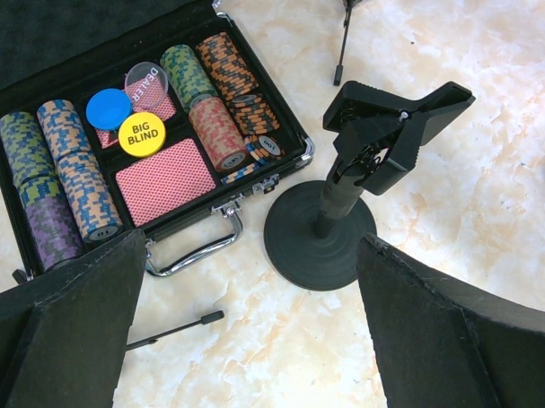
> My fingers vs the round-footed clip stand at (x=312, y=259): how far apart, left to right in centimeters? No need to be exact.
right 6 cm
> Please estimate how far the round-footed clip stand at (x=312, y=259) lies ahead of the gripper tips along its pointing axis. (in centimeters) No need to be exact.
11 cm
